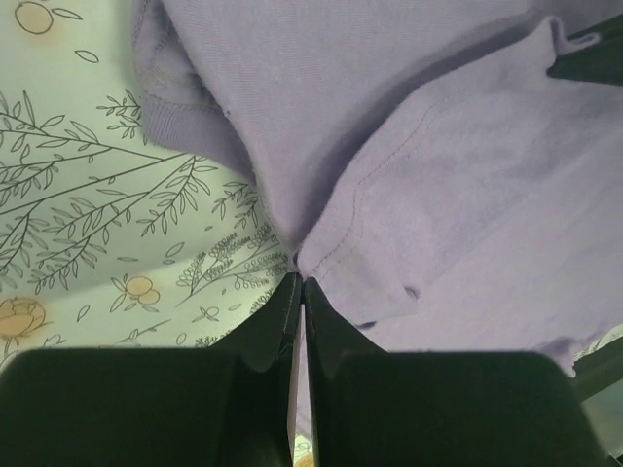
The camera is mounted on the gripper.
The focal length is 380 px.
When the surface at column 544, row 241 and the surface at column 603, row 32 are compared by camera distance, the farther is the surface at column 544, row 241.
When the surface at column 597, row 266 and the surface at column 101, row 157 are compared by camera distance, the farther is the surface at column 597, row 266.
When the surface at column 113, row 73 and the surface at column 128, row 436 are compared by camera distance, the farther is the surface at column 113, row 73.
